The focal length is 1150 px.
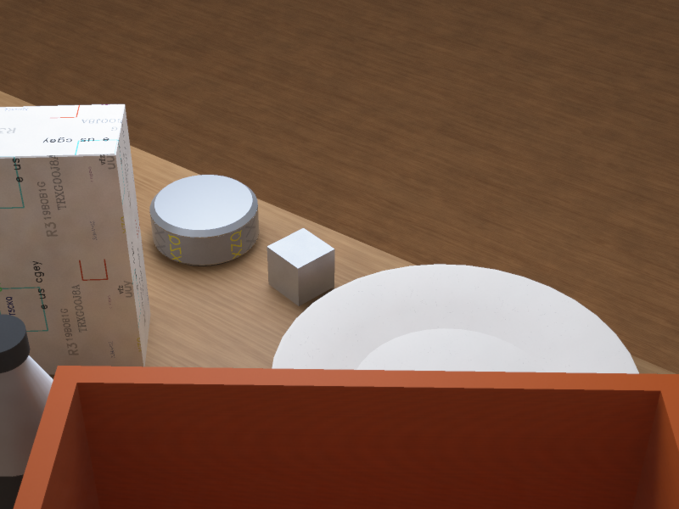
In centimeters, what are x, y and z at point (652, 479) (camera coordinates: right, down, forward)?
(15.2, 10.9, 55.8)

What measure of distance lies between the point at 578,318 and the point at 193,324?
27.8 cm

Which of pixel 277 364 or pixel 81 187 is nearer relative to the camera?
pixel 81 187

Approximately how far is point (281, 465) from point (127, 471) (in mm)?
78

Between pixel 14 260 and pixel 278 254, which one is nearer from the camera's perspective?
pixel 14 260

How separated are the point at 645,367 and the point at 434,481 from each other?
0.919ft

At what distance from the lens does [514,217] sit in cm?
201.0

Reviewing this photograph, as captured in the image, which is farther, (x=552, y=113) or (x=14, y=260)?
(x=552, y=113)

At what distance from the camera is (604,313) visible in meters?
1.803

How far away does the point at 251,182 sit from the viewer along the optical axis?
2.093 metres

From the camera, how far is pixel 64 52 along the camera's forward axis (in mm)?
2499

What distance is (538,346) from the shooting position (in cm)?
81.4

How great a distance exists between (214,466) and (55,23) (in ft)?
7.230

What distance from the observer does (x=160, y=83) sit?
2.389m

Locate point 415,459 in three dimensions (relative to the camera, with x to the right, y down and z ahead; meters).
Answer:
(0.038, 0.102, 0.576)

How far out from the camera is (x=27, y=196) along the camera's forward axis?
0.708 meters

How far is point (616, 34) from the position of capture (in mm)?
2580

